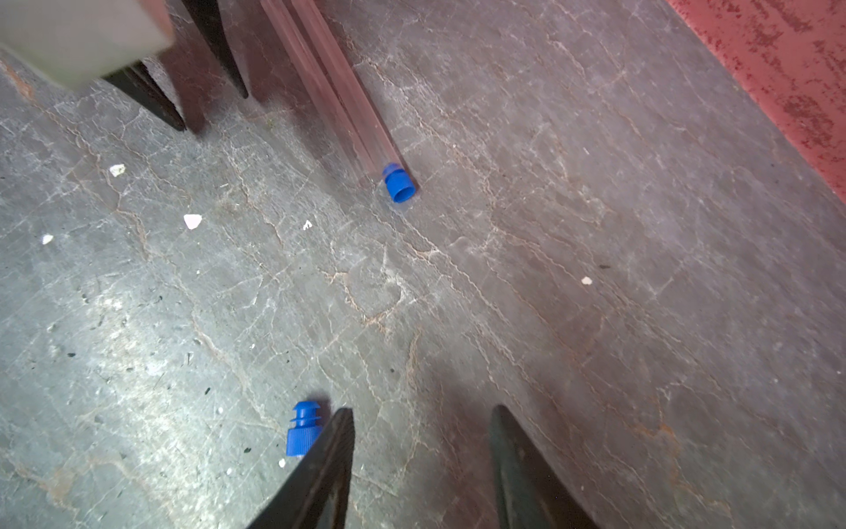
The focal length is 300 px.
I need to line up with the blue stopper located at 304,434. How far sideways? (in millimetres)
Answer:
Left: 52 mm.
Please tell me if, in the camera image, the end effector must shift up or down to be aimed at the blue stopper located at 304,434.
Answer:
Down.
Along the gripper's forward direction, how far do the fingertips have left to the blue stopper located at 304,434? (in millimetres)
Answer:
Approximately 24 mm.
